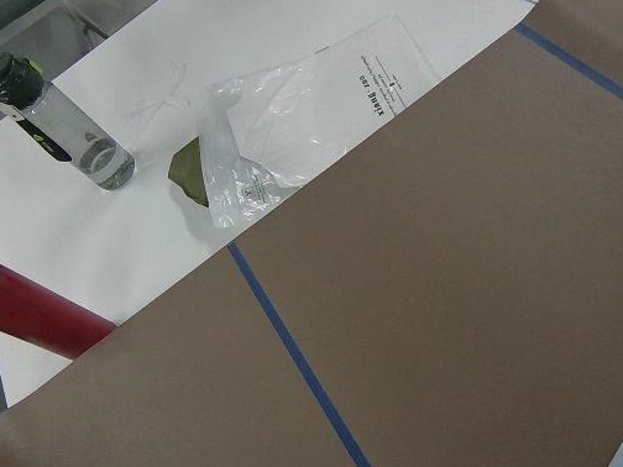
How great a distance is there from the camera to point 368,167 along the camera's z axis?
0.62 meters

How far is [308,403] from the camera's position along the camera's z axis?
1.699ft

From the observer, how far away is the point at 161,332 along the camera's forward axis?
2.029 feet

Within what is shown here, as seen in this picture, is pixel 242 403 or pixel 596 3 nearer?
pixel 242 403

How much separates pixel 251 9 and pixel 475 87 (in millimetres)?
537

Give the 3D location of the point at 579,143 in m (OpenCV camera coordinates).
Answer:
(0.254, -0.085, 0.537)

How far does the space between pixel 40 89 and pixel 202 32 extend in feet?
1.13

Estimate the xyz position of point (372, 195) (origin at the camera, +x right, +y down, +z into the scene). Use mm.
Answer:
(64, -39, 600)

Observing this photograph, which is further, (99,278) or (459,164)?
(99,278)

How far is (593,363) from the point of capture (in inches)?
17.36

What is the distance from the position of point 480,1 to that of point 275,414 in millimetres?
639

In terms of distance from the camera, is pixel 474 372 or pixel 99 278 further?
pixel 99 278

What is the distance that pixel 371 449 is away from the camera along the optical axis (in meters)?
0.48

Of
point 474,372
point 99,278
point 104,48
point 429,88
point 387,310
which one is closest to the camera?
point 474,372

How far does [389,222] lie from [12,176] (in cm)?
76.4

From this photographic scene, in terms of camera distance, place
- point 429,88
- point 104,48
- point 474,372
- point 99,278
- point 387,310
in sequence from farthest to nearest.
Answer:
point 104,48, point 99,278, point 429,88, point 387,310, point 474,372

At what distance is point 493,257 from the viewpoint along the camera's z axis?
0.52 meters

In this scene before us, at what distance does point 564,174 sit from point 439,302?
0.17 meters

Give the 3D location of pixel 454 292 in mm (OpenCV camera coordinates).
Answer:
(130, 53, 515)

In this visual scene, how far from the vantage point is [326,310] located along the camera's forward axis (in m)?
0.56

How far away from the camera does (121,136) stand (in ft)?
3.21

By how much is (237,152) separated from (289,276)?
0.953 feet

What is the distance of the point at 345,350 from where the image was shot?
0.53m
